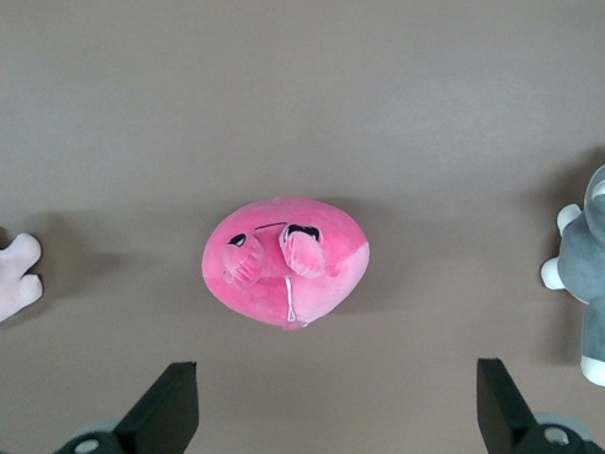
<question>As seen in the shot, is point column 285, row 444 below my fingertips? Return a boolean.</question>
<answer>True.</answer>
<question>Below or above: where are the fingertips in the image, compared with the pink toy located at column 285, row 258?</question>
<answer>In the image, the fingertips are below the pink toy located at column 285, row 258.</answer>
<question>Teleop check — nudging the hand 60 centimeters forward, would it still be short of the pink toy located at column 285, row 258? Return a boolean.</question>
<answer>false</answer>
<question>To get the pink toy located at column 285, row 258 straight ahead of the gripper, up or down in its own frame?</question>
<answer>It's down.</answer>
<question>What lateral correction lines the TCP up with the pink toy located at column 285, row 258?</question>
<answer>64 millimeters to the left, roughly.</answer>
